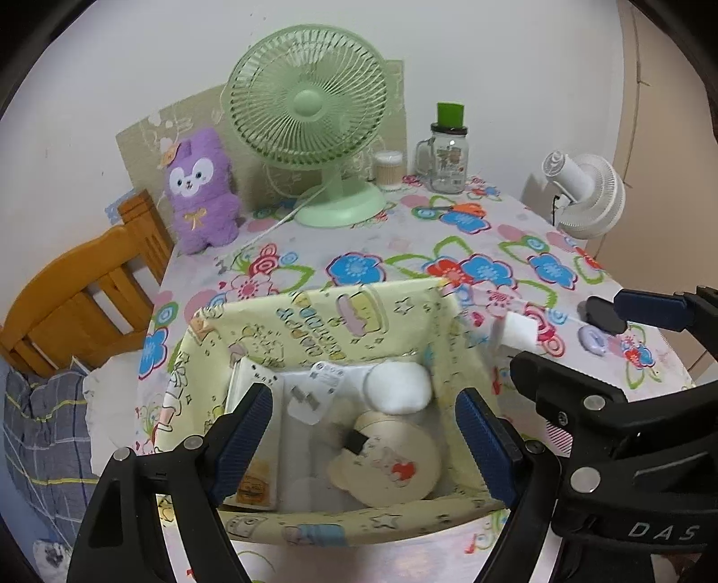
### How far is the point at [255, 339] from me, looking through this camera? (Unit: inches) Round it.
8in.

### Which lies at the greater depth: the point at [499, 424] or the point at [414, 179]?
The point at [414, 179].

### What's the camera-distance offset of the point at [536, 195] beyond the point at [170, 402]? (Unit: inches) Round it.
24in.

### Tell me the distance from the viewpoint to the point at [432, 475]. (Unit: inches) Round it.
7in.

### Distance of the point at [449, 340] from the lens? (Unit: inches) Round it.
7in.

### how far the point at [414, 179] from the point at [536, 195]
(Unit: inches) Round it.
21in.

